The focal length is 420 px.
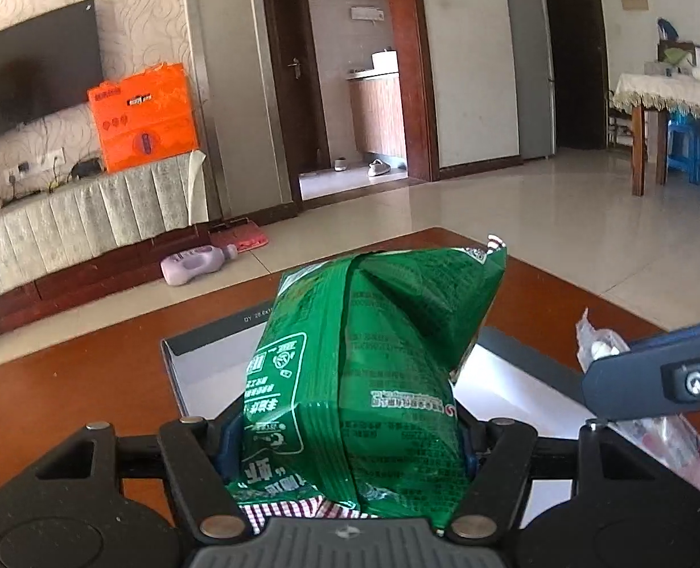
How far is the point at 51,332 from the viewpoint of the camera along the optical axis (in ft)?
4.682

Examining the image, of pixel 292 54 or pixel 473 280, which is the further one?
pixel 292 54

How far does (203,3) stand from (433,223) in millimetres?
1639

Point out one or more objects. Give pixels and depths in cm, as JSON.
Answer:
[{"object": "green snack bag", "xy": [368, 365], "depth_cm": 10.3}]

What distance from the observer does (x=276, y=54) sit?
2.005 m

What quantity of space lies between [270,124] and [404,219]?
0.874m

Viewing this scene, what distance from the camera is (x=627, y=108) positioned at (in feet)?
6.491

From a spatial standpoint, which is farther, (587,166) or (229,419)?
(587,166)

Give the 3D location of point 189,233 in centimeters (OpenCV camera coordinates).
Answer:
(-70.3, -22.7, 175.6)

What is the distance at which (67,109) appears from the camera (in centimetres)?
162.8

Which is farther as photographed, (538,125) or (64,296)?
(538,125)

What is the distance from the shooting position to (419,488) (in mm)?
97

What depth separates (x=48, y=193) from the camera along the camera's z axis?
148.6cm

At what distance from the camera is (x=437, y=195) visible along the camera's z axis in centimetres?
241.7

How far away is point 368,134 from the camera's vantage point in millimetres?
3506

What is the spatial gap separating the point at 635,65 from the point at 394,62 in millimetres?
2485

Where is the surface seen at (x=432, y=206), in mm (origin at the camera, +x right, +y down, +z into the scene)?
(448, -422, 2238)

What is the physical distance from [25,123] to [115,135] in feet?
2.133
